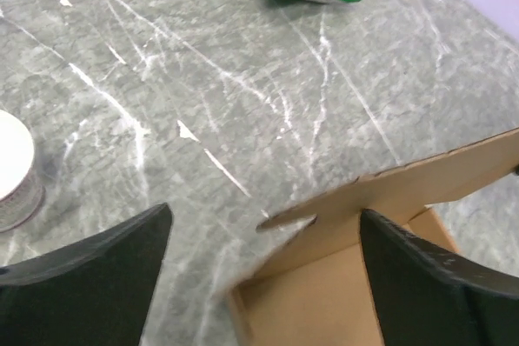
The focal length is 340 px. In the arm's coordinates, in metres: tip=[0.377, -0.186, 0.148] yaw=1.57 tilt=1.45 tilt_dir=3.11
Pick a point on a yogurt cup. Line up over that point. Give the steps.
Yogurt cup: at (22, 189)
Where the gripper would land: (223, 287)
Gap right in the picture ≈ -0.132 m
Gap up in the picture ≈ 0.033 m
Picture right, in the arm's axes = (cos(yaw), sin(yaw)) = (cos(1.57), sin(1.57)) = (0.001, 1.000)
Picture up, in the arm's axes = (-sin(yaw), cos(yaw)) = (-1.000, 0.001)
Move = gap right * picture right + gap up * picture up = -0.132 * (0.001, 1.000) + 0.033 * (-1.000, 0.001) = (-0.033, -0.132) m
Goal = tip + move = (0.377, -0.186) + (-0.033, -0.132) = (0.344, -0.318) m
Distance to move = sqrt((-0.033)^2 + (-0.132)^2) = 0.136 m
Lined up before moving (within 0.02 m)? 0.136 >= 0.02, so no
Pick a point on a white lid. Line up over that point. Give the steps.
White lid: at (16, 140)
Where the gripper would land: (223, 287)
Gap right in the picture ≈ -0.139 m
Gap up in the picture ≈ 0.057 m
Picture right, in the arm's axes = (cos(yaw), sin(yaw)) = (cos(1.57), sin(1.57)) = (0.001, 1.000)
Picture up, in the arm's axes = (-sin(yaw), cos(yaw)) = (-1.000, 0.001)
Move = gap right * picture right + gap up * picture up = -0.139 * (0.001, 1.000) + 0.057 * (-1.000, 0.001) = (-0.057, -0.139) m
Goal = tip + move = (0.377, -0.186) + (-0.057, -0.139) = (0.320, -0.325) m
Distance to move = sqrt((-0.057)^2 + (-0.139)^2) = 0.150 m
Lined up before moving (within 0.02 m)? 0.150 >= 0.02, so no
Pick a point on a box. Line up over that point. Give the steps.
Box: at (304, 316)
Where the gripper would land: (223, 287)
Gap right in the picture ≈ 0.064 m
Gap up in the picture ≈ -0.017 m
Picture right, in the arm's axes = (cos(yaw), sin(yaw)) = (cos(1.57), sin(1.57)) = (0.001, 1.000)
Picture up, in the arm's axes = (-sin(yaw), cos(yaw)) = (-1.000, 0.001)
Move = gap right * picture right + gap up * picture up = 0.064 * (0.001, 1.000) + (-0.017) * (-1.000, 0.001) = (0.017, 0.064) m
Goal = tip + move = (0.377, -0.186) + (0.017, 0.064) = (0.394, -0.122) m
Distance to move = sqrt(0.017^2 + 0.064^2) = 0.066 m
Lined up before moving (within 0.02 m)? 0.066 >= 0.02, so no
